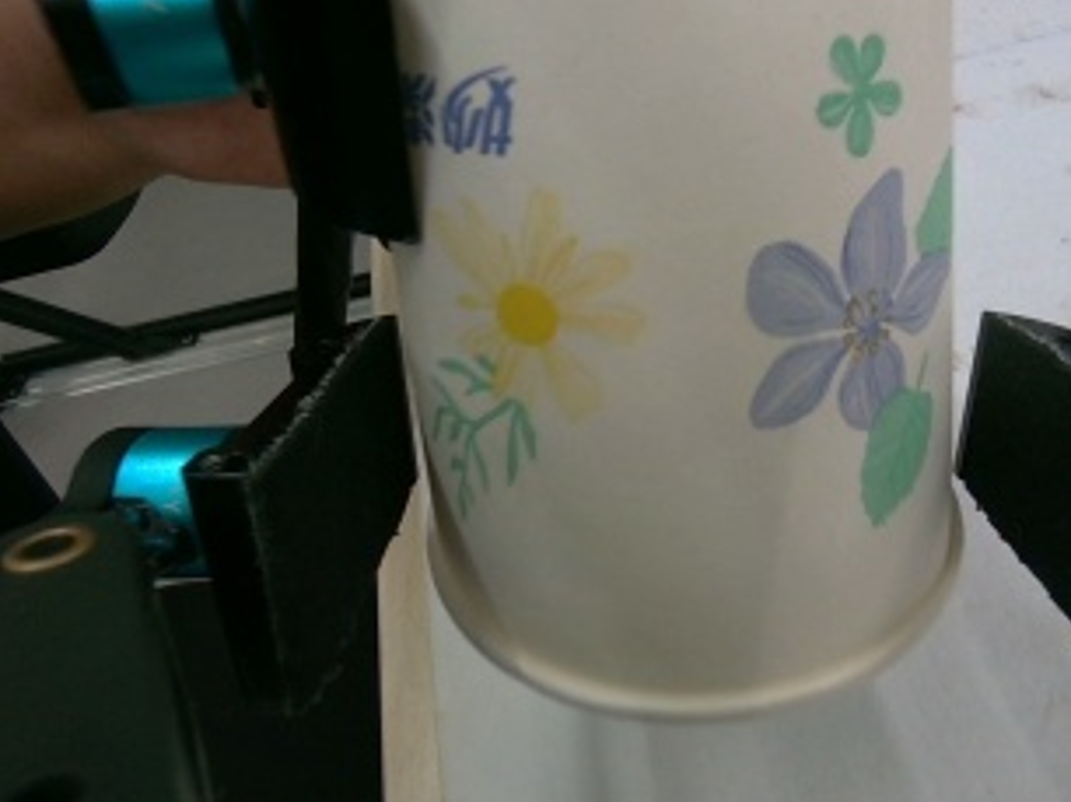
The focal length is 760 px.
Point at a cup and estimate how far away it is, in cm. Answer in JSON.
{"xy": [673, 334], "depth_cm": 7.6}
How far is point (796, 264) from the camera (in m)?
0.075
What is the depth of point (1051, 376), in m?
0.089
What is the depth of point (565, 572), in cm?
8.6
